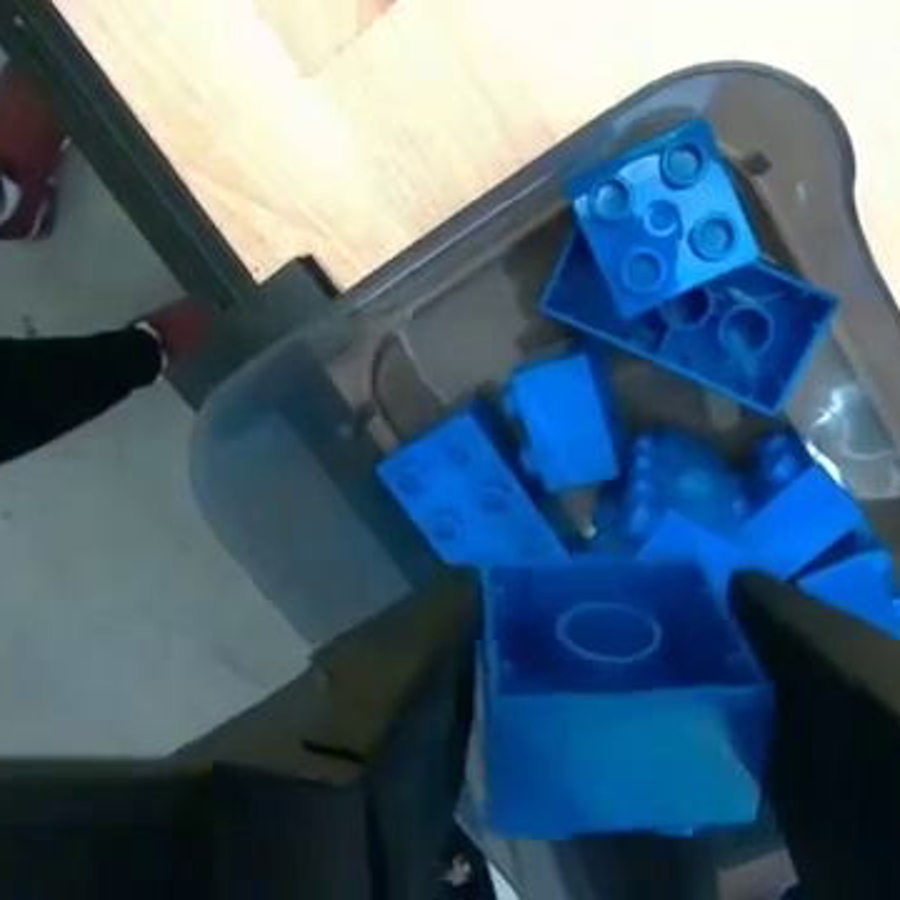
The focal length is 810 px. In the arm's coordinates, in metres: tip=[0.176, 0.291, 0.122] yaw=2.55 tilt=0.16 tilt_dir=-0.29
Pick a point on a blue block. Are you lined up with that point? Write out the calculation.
Blue block: at (608, 688)
Going straight down, the gripper lands at: (615, 592)
Offset right in the image ≈ 0.001 m
Offset up in the image ≈ 0.004 m
Image right, in the arm's axes = (cos(yaw), sin(yaw)) = (cos(2.55), sin(2.55)) = (-0.830, 0.558)
Image up, in the arm's axes = (-sin(yaw), cos(yaw)) = (-0.558, -0.830)
Move = offset right × image right + offset up × image up = 0.001 × (-0.830, 0.558) + 0.004 × (-0.558, -0.830) = (-0.003, -0.003) m
Goal = tip + move = (0.176, 0.291) + (-0.003, -0.003) = (0.173, 0.288) m
Length of the move = √((-0.003)² + (-0.003)²) = 0.004 m
Lined up (within 0.02 m)? 0.004 < 0.02, so yes
